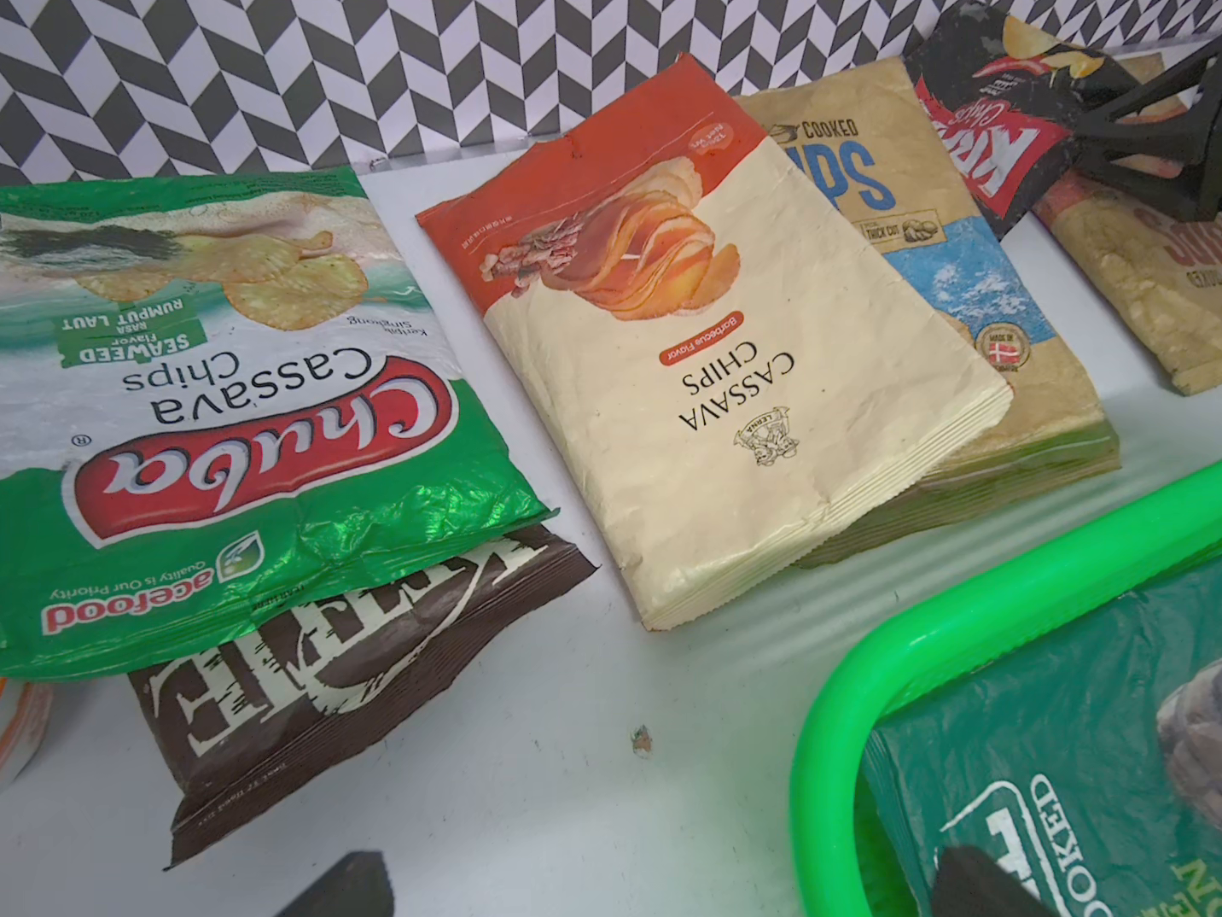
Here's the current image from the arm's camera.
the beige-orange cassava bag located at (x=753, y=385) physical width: 19.2 centimetres
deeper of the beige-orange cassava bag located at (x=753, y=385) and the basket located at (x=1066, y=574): the beige-orange cassava bag
